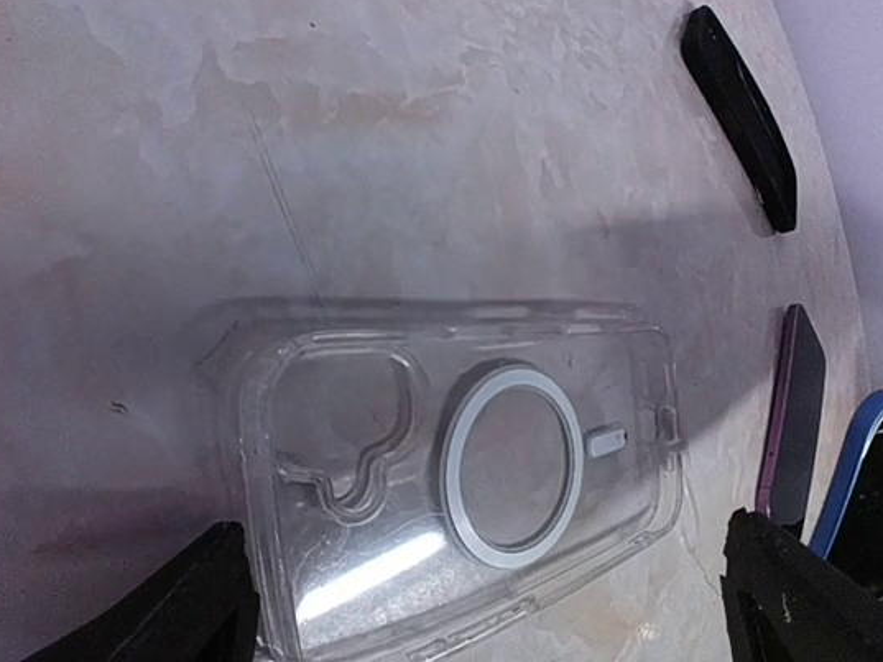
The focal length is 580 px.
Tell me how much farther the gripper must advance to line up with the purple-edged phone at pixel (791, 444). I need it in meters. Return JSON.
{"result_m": 0.154}
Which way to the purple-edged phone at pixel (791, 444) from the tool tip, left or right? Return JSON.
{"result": "right"}
